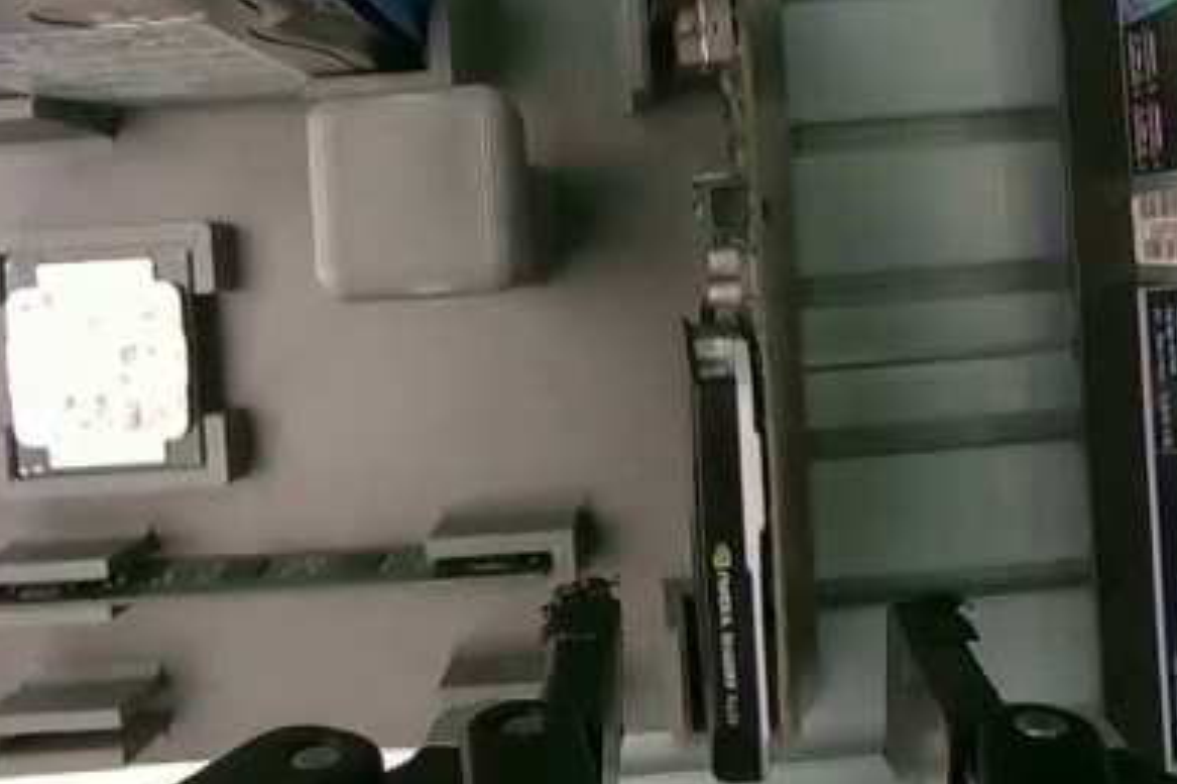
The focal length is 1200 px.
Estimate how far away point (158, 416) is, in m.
0.287
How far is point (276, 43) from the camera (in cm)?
22.3
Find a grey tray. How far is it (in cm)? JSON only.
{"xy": [482, 449], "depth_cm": 30.5}
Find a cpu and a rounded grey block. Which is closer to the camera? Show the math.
Cpu: pixel (98, 364), depth ~ 28.5 cm
Rounded grey block: pixel (419, 186), depth ~ 16.3 cm
Compare the depths: 16.3 < 28.5
Answer: rounded grey block
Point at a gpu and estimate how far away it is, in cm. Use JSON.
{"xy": [736, 449], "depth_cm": 22.9}
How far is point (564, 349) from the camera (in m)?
0.305
